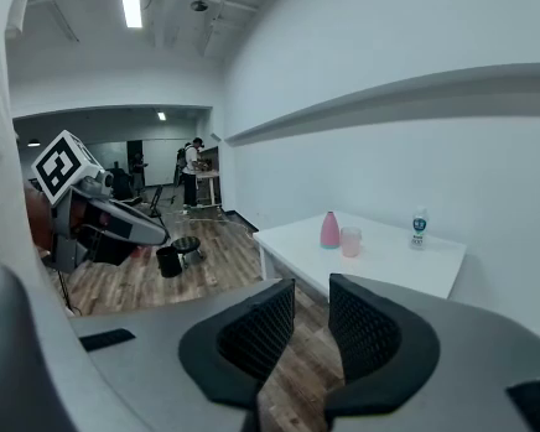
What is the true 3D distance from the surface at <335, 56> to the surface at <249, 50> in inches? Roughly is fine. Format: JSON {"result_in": 70}
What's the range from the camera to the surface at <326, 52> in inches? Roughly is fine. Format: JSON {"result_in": 35}
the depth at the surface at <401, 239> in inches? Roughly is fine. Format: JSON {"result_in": 28}
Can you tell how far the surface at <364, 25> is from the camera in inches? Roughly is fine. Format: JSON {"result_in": 23}
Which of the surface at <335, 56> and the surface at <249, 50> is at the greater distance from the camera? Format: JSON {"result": "surface at <249, 50>"}
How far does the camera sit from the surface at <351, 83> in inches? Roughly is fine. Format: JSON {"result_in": 31}
